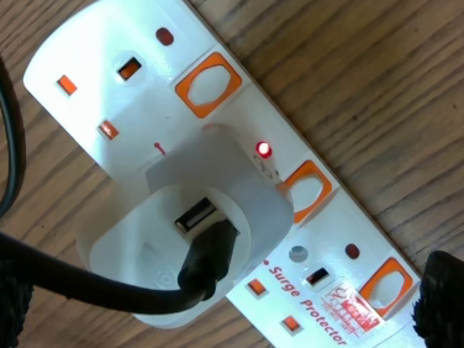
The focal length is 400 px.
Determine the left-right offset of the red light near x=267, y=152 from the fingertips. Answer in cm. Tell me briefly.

Maybe 1.4cm right.

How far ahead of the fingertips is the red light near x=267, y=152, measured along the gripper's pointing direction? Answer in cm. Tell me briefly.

Roughly 5.9cm.

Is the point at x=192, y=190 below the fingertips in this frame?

No.

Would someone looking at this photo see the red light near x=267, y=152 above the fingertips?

Yes.

